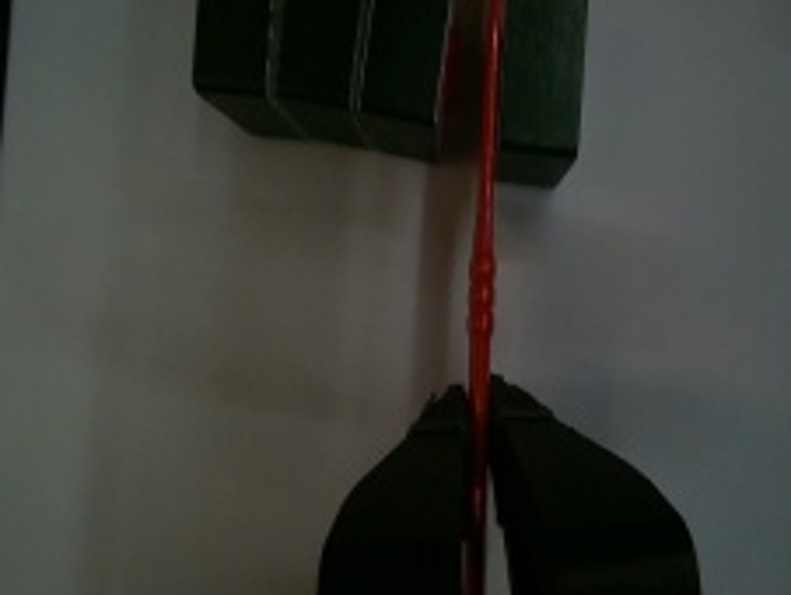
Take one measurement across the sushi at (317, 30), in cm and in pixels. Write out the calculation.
True size ~ 1.9 cm
Endpoints: (280, 28), (364, 33)
Apparent size = sqrt((364 - 280)**2 + (33 - 28)**2) = 84 px
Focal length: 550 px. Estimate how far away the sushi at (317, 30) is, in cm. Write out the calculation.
Depth = focal length * true size / apparent size = 550 * 1.9 / 84 = 12.4 cm
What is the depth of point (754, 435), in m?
0.156
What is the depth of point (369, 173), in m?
0.159
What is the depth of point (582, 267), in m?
0.157
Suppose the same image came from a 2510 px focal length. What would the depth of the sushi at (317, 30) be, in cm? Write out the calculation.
Depth = focal length * true size / apparent size = 2510 * 1.9 / 84 = 56.8 cm
